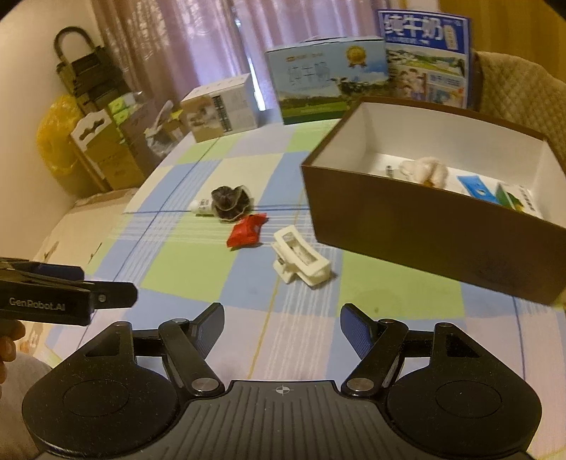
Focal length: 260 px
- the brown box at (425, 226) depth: 24 cm
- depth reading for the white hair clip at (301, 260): 31 cm
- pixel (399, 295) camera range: 27 cm
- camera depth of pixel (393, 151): 44 cm
